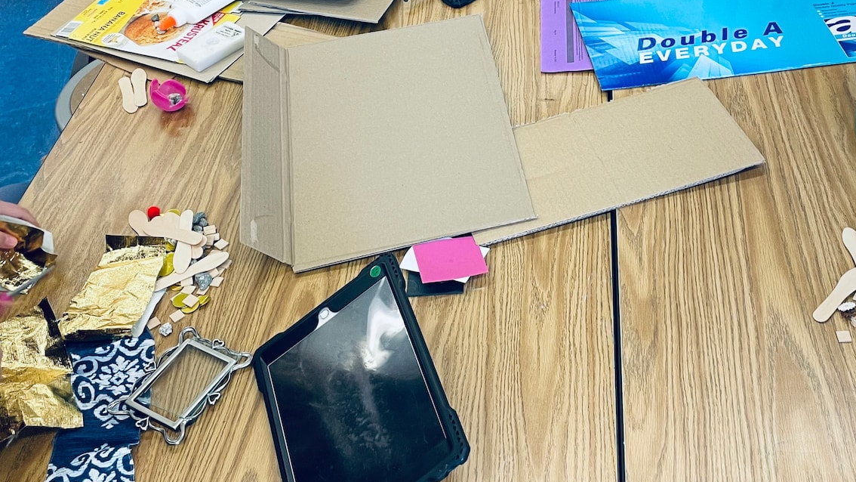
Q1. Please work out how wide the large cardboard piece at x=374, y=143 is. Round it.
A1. ~0.3m

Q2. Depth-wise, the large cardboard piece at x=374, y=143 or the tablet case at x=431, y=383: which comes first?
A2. the tablet case

